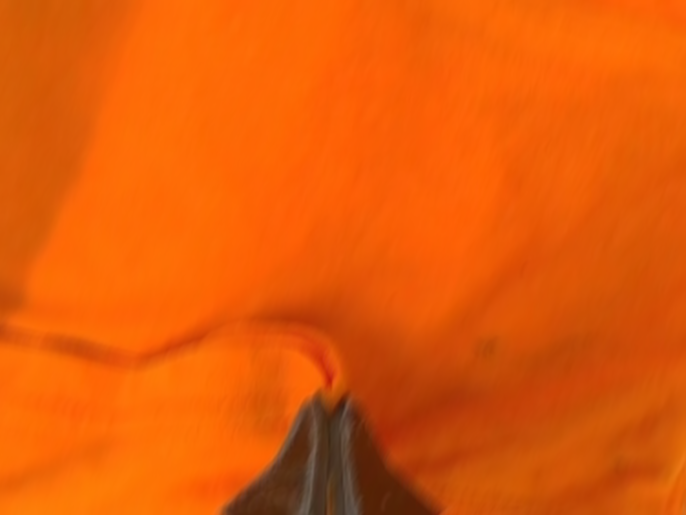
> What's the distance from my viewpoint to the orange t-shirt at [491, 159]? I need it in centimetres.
Around 16.7 cm
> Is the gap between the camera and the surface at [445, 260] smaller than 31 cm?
Yes
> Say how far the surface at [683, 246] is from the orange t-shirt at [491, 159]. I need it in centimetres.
Around 4.7 cm
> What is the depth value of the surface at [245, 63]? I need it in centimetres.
Around 18.2 cm
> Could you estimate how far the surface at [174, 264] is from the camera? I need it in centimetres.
Around 18.2 cm
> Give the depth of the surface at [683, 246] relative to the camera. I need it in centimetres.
Around 16.2 cm
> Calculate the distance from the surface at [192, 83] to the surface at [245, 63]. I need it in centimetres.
Around 1.4 cm
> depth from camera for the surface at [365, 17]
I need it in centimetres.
Around 17.8 cm
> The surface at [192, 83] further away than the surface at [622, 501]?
Yes
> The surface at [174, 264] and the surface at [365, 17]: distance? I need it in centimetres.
Around 7.7 cm
